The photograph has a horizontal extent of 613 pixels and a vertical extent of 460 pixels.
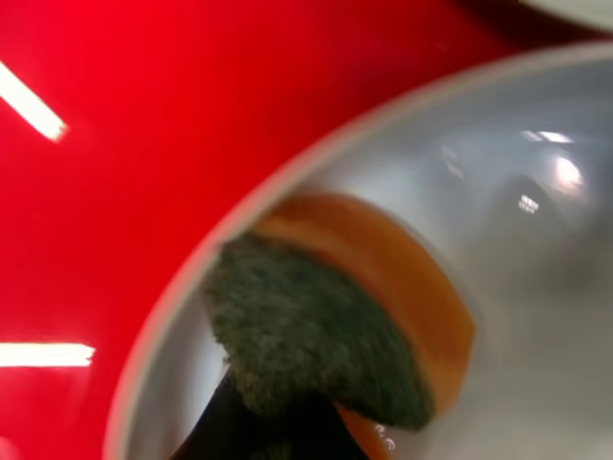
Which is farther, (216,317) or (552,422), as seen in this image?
(552,422)

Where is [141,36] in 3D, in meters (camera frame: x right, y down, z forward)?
(-0.032, -0.037, 0.076)

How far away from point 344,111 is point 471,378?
0.235ft

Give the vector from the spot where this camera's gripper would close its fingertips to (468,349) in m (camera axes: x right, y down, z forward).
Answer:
(0.047, -0.005, 0.007)

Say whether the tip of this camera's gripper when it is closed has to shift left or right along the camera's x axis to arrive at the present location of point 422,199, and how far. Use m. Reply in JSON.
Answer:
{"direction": "right", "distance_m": 0.033}

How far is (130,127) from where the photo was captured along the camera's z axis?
81 millimetres

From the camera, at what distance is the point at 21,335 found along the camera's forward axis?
0.297 ft

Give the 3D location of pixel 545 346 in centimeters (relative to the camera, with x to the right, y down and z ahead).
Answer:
(5.7, 2.8, 10.4)

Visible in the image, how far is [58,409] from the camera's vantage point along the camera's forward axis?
98 millimetres

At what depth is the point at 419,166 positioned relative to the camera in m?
0.089

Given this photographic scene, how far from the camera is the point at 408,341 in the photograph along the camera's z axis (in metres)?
0.096

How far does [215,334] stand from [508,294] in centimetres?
6.8

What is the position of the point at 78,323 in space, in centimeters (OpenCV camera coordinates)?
(-5.3, 2.2, 9.2)

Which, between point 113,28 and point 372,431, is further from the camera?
point 372,431

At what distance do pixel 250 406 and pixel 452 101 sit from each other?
0.232 feet

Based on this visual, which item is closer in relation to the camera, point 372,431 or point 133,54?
point 133,54

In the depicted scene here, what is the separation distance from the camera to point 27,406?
9.6 centimetres

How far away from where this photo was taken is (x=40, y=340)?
9.2 cm

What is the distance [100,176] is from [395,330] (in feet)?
0.236

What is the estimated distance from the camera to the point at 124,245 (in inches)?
3.47

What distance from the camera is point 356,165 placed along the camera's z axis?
8.7 cm

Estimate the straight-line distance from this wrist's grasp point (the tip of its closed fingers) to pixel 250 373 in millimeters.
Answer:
16

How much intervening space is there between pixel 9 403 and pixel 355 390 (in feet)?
0.275
